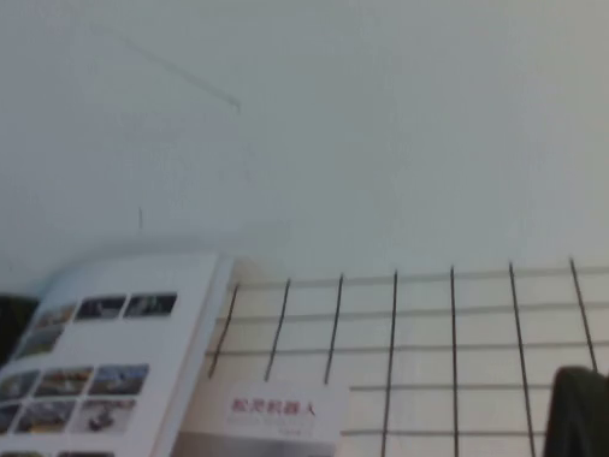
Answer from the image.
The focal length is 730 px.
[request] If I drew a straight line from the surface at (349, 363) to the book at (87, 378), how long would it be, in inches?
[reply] I get 7.7 inches.
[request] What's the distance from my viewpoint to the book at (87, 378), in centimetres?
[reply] I'd say 54.0 centimetres.
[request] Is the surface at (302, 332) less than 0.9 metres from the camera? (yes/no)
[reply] Yes
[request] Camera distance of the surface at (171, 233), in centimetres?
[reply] About 64.1 centimetres from the camera.
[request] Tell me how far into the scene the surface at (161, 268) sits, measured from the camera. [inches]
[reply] 24.7 inches or so.
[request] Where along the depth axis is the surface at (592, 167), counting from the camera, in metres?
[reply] Estimated at 0.547 metres.
